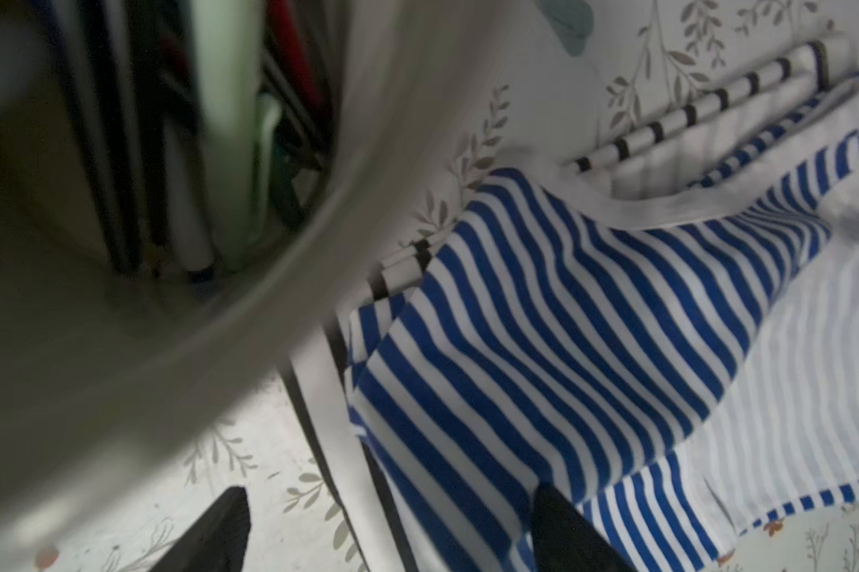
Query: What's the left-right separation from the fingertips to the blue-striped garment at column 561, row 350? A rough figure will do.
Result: right 2 in
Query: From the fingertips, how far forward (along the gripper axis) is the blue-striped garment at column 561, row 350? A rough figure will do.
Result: 2 in
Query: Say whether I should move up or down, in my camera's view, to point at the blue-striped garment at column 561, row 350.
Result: up
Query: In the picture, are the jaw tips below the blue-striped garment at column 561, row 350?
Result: yes
